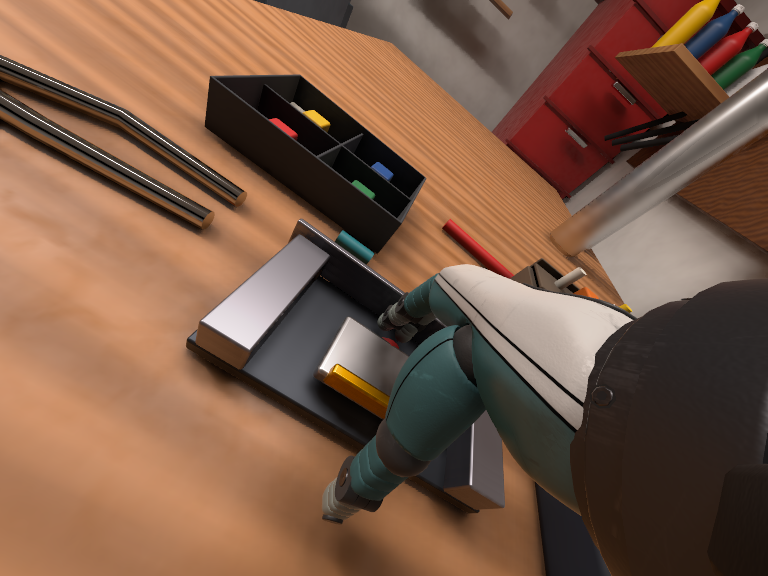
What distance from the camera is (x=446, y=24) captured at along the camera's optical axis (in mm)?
3266

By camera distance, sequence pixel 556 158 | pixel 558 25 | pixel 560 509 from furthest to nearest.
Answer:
pixel 558 25
pixel 556 158
pixel 560 509

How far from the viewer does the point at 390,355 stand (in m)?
0.196

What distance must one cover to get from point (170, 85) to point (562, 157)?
269.4 cm

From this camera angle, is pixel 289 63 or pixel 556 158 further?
pixel 556 158

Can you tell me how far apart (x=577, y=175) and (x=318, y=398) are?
2844 mm

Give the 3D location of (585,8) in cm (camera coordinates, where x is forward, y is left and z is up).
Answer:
(289.6, -214.6, 297.7)

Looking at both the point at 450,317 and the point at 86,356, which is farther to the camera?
the point at 86,356

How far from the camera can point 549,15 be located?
2.996 metres

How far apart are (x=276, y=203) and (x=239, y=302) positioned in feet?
0.500

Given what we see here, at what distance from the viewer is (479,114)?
3701 millimetres

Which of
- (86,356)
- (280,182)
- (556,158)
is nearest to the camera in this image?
(86,356)

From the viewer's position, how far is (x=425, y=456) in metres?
0.093

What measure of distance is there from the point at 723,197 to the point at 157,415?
1981mm

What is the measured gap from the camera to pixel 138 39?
0.994ft

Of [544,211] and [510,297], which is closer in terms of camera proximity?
[510,297]

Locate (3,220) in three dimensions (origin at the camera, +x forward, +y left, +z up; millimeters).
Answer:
(148, 207, 37)

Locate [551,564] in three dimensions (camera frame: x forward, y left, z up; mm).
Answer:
(195, -120, -198)

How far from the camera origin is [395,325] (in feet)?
0.652

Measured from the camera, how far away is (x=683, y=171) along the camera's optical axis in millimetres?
613

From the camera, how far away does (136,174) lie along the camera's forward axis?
18.9cm

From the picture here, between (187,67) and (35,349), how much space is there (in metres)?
0.357

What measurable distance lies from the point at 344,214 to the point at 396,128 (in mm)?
455
